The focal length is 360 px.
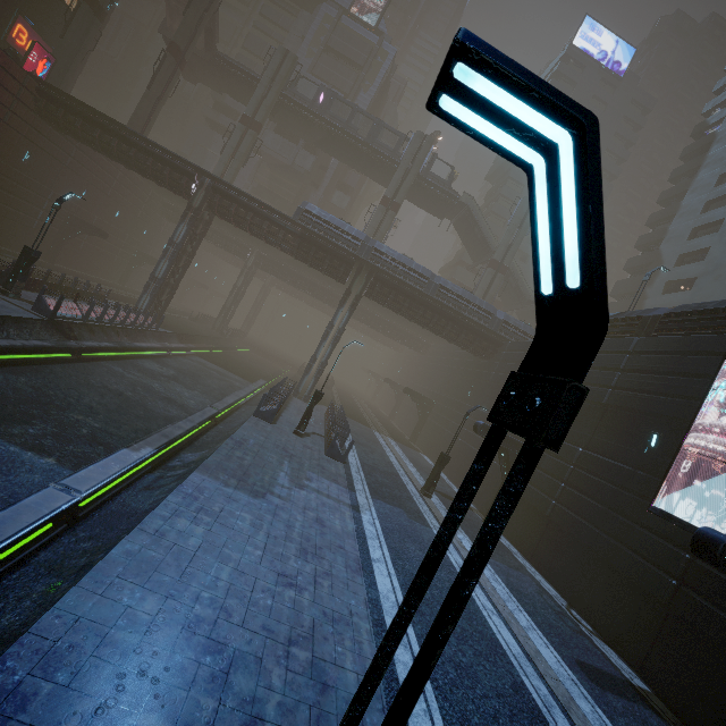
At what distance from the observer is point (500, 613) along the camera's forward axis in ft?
35.1

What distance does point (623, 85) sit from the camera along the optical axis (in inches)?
2253

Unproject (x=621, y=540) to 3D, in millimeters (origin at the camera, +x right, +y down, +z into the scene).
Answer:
(9603, 6606, 13508)

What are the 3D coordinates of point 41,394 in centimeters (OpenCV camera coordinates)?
(-1069, 104, 1207)

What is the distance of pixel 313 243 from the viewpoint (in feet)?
92.2

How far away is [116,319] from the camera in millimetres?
22109

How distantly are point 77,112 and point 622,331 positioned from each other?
3826 cm

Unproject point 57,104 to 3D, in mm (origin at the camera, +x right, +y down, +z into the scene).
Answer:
(-21884, -18473, 25984)

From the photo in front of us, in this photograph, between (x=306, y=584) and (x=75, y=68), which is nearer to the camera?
(x=306, y=584)

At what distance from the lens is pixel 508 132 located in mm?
1385

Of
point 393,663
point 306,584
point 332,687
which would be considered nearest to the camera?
point 332,687

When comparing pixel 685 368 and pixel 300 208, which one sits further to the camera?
pixel 300 208

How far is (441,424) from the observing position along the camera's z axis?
33906 millimetres

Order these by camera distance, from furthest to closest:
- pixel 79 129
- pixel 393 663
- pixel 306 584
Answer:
pixel 79 129 → pixel 306 584 → pixel 393 663

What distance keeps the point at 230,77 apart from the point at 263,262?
19.7 meters

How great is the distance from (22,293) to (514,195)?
59.7 metres

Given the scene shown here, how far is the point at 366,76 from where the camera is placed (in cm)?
5262

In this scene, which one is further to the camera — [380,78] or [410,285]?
[380,78]

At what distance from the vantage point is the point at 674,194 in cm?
4116

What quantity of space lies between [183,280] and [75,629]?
215 feet

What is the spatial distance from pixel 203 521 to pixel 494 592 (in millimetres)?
9543

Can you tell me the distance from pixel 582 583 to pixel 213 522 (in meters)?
14.4

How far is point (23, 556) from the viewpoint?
6152 mm
